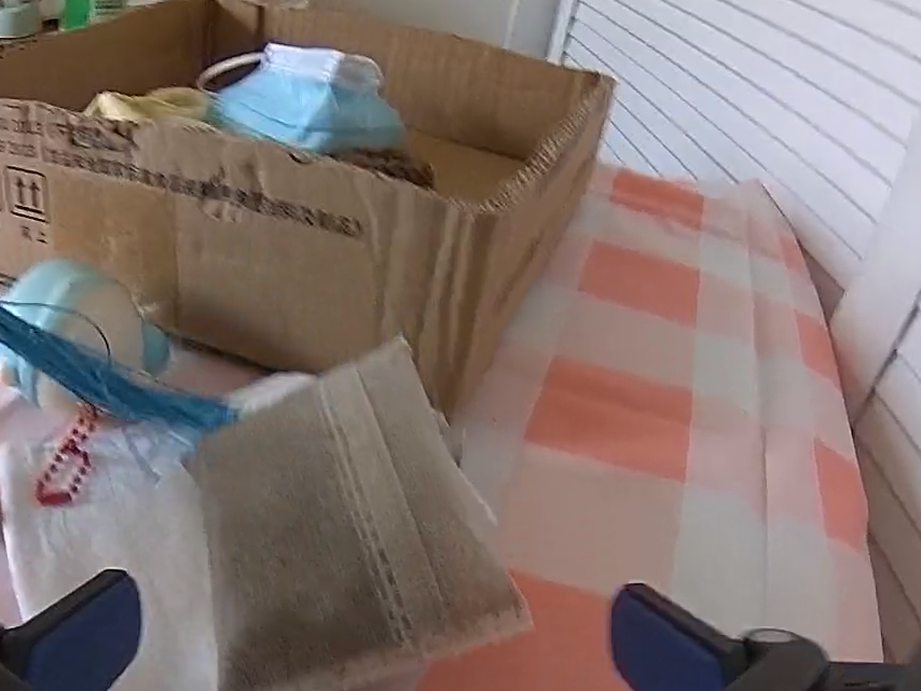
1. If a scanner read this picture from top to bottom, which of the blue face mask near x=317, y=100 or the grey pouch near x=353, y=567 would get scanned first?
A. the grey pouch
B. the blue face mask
B
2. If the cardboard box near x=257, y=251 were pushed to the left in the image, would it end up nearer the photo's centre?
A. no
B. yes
A
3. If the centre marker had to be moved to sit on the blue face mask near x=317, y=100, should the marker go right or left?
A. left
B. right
A
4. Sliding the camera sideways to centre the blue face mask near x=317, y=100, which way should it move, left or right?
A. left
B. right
A
